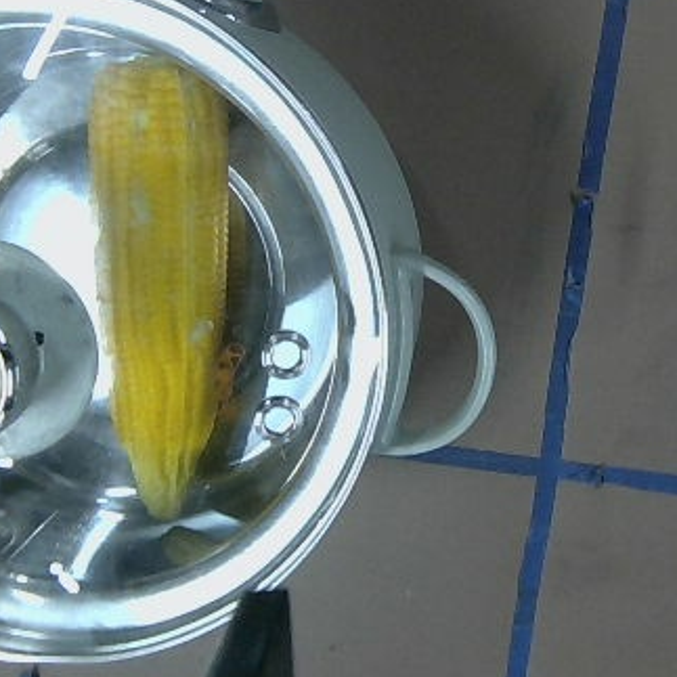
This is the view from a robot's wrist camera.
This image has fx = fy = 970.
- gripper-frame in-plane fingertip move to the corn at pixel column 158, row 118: Left by 0.111 m, up by 0.092 m
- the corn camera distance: 0.349 m
